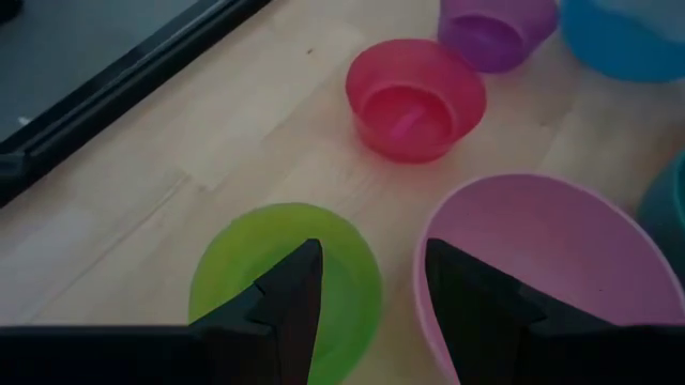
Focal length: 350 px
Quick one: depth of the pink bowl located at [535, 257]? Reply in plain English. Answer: The camera depth at the pink bowl located at [535, 257] is 263mm.
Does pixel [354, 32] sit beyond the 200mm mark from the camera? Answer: Yes
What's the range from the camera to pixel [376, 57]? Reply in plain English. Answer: Measured from the camera, pixel [376, 57] is 321mm away.
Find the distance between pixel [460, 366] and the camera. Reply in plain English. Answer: In camera coordinates, pixel [460, 366] has a depth of 83mm.
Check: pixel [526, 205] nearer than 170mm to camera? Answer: No
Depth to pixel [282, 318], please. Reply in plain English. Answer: Pixel [282, 318] lies at roughly 62mm from the camera.
